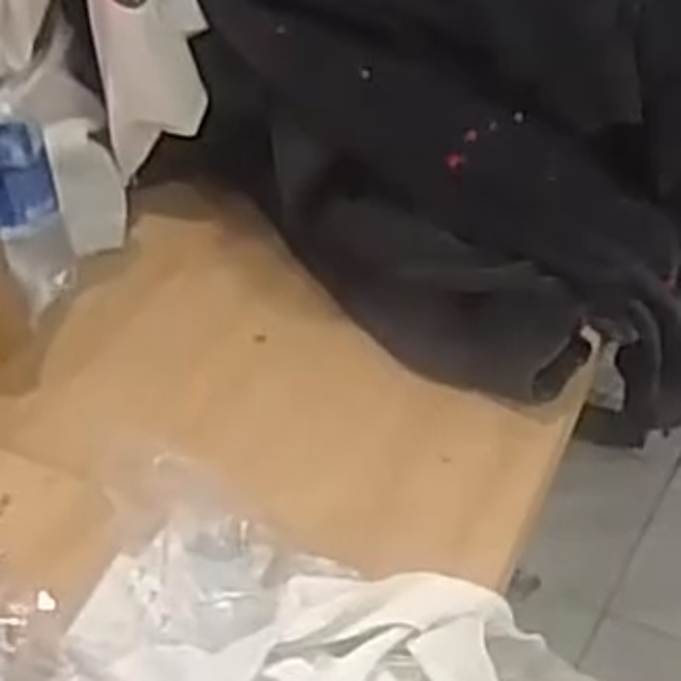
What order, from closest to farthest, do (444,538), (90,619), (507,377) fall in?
1. (90,619)
2. (444,538)
3. (507,377)

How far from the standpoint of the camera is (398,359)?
3.093ft

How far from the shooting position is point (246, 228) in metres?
1.090

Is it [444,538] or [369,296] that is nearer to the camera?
[444,538]

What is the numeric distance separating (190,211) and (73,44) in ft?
0.548

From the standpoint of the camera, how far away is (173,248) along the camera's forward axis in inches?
41.98

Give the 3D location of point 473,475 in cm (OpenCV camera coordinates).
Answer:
(8.8, 8.9, 84.6)

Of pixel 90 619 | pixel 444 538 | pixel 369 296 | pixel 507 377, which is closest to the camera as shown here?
pixel 90 619

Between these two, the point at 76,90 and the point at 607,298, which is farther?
the point at 76,90

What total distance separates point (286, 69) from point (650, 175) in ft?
0.931

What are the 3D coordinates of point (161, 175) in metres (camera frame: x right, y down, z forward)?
(-0.157, -0.145, 1.158)

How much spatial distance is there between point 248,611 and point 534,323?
0.315 m

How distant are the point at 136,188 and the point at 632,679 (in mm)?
865

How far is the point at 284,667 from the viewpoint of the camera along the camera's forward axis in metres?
0.608

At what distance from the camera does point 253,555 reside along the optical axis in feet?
2.372

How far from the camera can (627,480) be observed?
182.2 centimetres

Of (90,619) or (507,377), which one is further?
(507,377)

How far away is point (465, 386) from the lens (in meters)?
0.908

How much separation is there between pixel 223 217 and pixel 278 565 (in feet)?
1.495

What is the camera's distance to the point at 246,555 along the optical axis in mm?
723

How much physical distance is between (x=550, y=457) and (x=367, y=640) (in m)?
0.273

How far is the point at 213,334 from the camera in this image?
3.246ft

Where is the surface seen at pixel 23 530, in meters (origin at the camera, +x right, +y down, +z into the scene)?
(-0.188, 0.113, 0.790)
